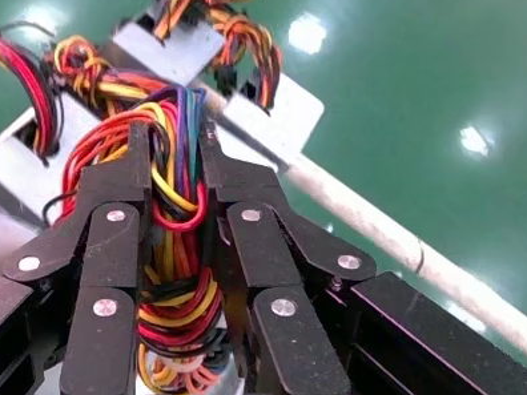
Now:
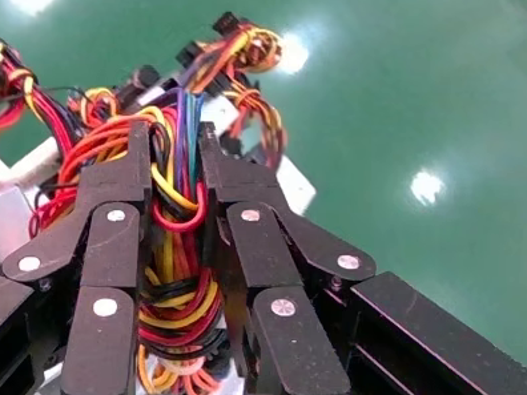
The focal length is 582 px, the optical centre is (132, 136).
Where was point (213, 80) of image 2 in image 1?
[188, 6]
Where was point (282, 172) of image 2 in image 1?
[279, 91]
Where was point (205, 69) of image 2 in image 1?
out of view
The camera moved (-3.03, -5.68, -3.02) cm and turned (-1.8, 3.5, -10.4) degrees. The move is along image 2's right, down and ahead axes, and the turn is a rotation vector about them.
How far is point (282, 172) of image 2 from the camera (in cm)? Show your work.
Match in image 1: (279, 91)
Lens distortion: small
With the camera's turn undone = (279, 91) rotated by (1.8, -3.5, 10.4) degrees = (249, 97)
Shift in y = 97 - 172 = -75 px
Pixels from centre = 97 - 136 = -39 px
Depth = (focal length · move down - pixels from centre · move ahead) / shift = (582 · (-5.68) - (-39) · (-3.02)) / (-75) = (-3305.76 - 117.78) / (-75) = -3423.54 / (-75) = 45.6 cm
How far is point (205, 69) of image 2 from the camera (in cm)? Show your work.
Match in image 1: out of view, so can't triangulate
Estimated depth ≈ 45.4 cm
